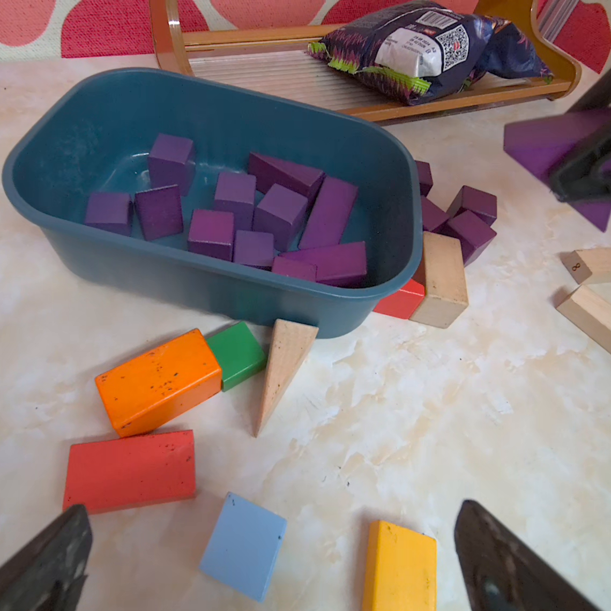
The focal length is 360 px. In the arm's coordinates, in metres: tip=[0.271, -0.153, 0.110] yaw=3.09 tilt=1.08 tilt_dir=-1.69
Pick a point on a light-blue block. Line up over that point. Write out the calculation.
Light-blue block: at (244, 545)
Spot straight below the gripper: (249, 541)
Gap right in the image ~ -0.002 m
Gap up in the image ~ -0.001 m
Image right, in the arm's axes = (cos(yaw), sin(yaw)) = (cos(3.09), sin(3.09)) = (-0.999, 0.052)
Image up, in the arm's axes = (-sin(yaw), cos(yaw)) = (-0.052, -0.999)
Move = gap right * image right + gap up * image up = -0.002 * (-0.999, 0.052) + (-0.001) * (-0.052, -0.999) = (0.002, 0.001) m
Target = tip + move = (0.271, -0.153) + (0.002, 0.001) = (0.273, -0.152) m
Distance to move = sqrt(0.002**2 + 0.001**2) = 0.002 m
Lined up to begin with (within 0.02 m)? 0.002 < 0.02, so yes
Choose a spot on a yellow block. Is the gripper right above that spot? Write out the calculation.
Yellow block: at (400, 585)
Spot straight below the gripper: (249, 541)
Gap right in the image ~ 0.071 m
Gap up in the image ~ -0.014 m
Image right, in the arm's axes = (cos(yaw), sin(yaw)) = (cos(3.09), sin(3.09)) = (-0.999, 0.052)
Image up, in the arm's axes = (-sin(yaw), cos(yaw)) = (-0.052, -0.999)
Move = gap right * image right + gap up * image up = 0.071 * (-0.999, 0.052) + (-0.014) * (-0.052, -0.999) = (-0.070, 0.018) m
Target = tip + move = (0.271, -0.153) + (-0.070, 0.018) = (0.201, -0.135) m
Distance to move = sqrt((-0.070)**2 + 0.018**2) = 0.072 m
Lined up (within 0.02 m)? 0.072 >= 0.02, so no
